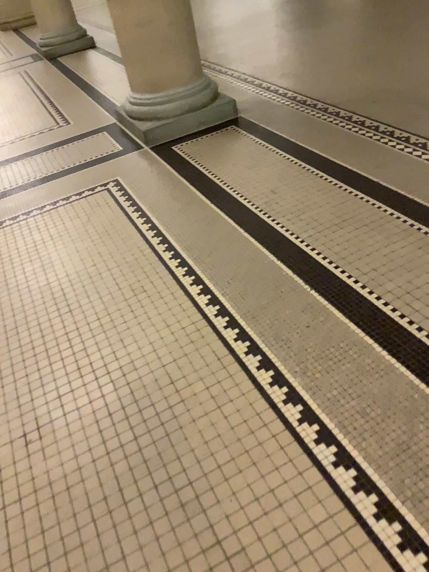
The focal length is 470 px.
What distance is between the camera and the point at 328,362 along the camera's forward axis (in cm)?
153

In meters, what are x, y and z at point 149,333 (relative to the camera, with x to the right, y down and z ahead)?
(-0.24, 0.20, 1.80)

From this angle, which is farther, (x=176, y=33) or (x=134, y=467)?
(x=176, y=33)

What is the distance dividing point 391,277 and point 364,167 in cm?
95

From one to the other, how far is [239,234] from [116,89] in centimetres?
327

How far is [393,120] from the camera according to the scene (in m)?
2.97

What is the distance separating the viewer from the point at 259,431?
1.38m

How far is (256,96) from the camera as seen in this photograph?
12.4 ft

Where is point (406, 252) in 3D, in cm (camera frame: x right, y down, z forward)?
(78, -11, 190)

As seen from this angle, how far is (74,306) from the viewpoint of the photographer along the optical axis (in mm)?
2014

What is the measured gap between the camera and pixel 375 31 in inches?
179

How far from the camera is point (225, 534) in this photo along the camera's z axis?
1.17 metres

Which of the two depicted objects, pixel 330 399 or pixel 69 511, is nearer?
pixel 69 511

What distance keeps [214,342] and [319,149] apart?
161 centimetres

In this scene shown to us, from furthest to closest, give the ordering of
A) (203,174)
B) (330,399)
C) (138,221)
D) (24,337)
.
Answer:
(203,174) → (138,221) → (24,337) → (330,399)

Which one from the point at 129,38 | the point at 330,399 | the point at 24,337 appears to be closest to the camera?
the point at 330,399

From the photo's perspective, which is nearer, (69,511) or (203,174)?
(69,511)

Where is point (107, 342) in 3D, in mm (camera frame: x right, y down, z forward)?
(-405, 237, 1803)

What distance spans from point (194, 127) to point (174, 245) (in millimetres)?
1454

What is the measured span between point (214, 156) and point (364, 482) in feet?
7.31

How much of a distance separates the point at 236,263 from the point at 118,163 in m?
1.56

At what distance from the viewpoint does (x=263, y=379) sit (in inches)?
59.8

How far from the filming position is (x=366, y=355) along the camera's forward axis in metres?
1.52
